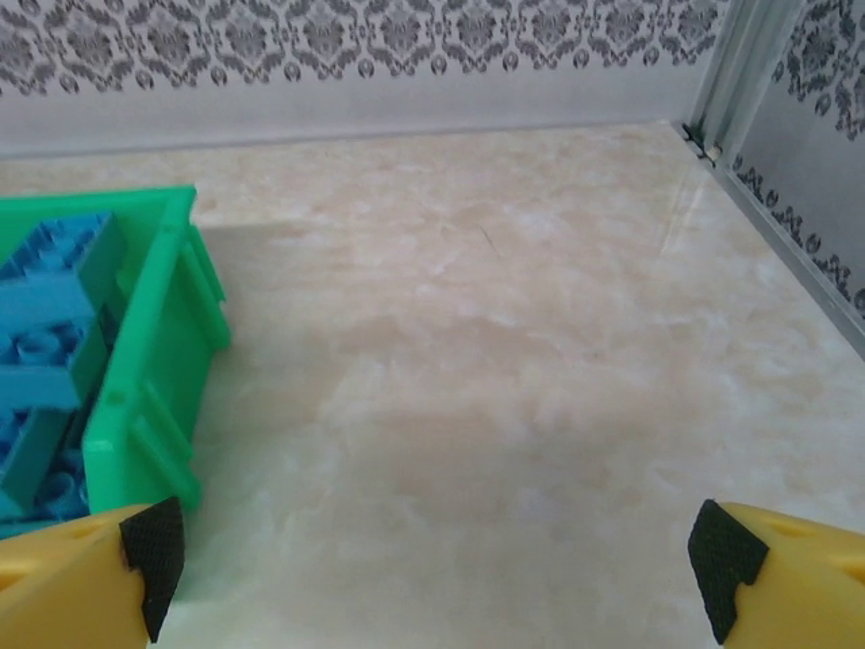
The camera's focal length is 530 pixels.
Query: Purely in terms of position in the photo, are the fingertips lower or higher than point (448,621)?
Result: The fingertips are higher in the photo.
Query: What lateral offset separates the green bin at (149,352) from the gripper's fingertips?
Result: Estimate: 0.100 m left.
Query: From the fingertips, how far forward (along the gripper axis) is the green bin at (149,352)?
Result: About 0.096 m, forward only.
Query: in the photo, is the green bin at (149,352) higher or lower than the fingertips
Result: The green bin at (149,352) is higher in the photo.
